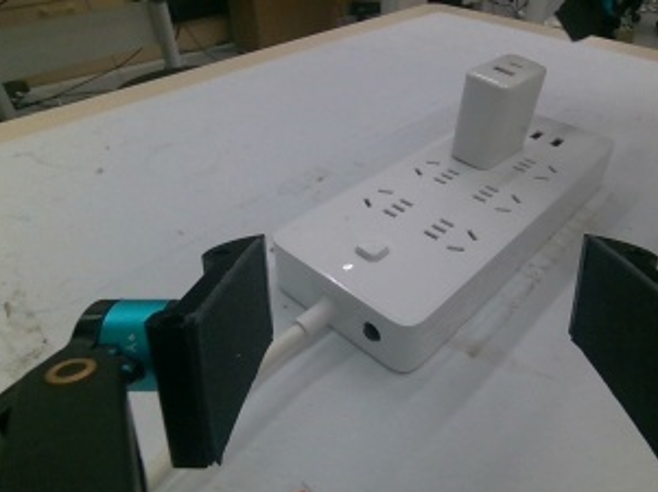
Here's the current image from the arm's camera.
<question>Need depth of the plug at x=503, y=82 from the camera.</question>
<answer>24 centimetres.</answer>
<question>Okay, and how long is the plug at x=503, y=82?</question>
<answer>6 centimetres.</answer>
